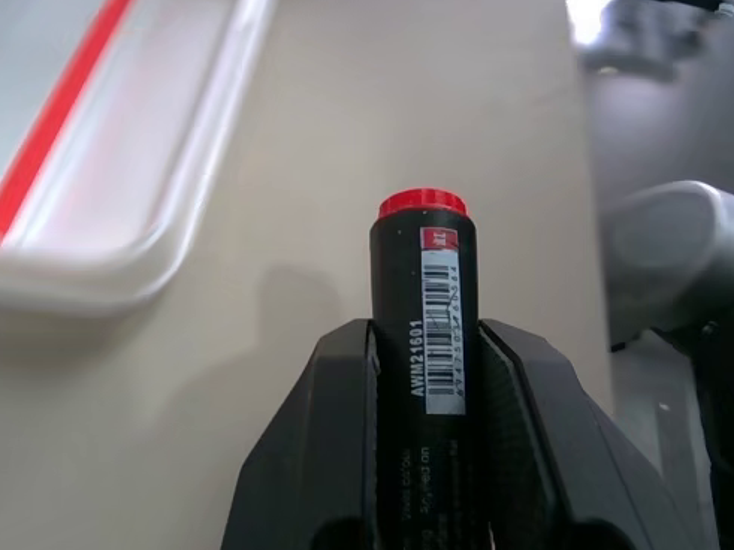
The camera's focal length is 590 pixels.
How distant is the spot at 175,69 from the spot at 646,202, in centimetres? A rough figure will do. 30 centimetres.
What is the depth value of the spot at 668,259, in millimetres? 333 millimetres.
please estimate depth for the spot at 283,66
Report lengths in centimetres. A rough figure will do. 17 centimetres.
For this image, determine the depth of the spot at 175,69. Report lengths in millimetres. 164 millimetres.
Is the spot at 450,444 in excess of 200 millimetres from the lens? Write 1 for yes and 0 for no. 0
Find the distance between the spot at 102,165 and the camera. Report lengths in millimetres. 143 millimetres.
